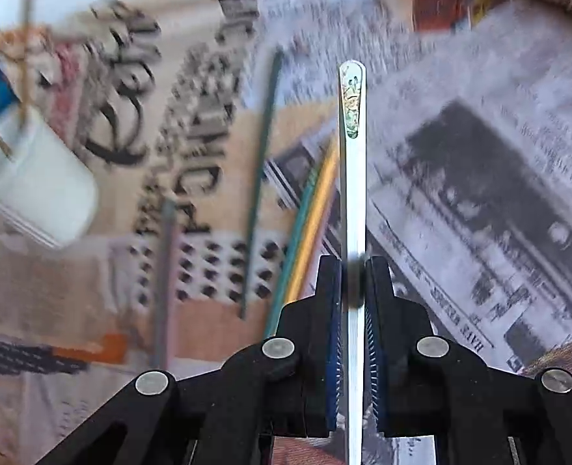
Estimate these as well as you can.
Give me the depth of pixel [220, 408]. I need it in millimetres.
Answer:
Approx. 65 mm
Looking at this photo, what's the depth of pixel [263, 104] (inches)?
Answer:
Approx. 12.3 in
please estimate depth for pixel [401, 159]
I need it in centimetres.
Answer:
Approx. 25.4 cm
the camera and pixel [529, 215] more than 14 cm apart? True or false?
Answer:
True
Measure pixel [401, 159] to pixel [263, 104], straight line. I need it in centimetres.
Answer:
Approx. 12.3 cm
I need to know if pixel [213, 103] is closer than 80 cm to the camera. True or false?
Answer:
True
